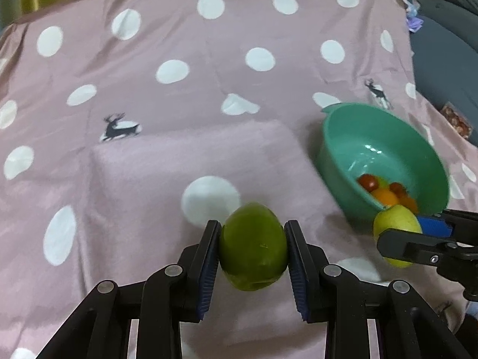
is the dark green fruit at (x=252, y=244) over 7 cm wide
No

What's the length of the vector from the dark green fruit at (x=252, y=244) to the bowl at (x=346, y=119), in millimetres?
About 293 mm

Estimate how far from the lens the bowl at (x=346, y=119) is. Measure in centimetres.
About 32.9 cm

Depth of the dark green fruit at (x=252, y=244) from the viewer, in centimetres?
About 9.5 cm

